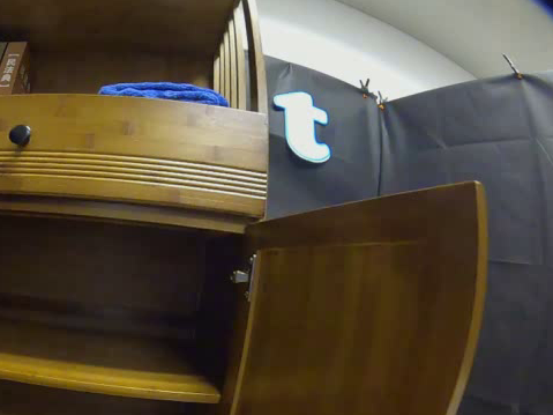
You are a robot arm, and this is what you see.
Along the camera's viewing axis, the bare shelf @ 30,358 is 37 centimetres out.
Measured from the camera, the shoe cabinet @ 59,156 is 35 centimetres away.
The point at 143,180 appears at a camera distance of 38 centimetres.
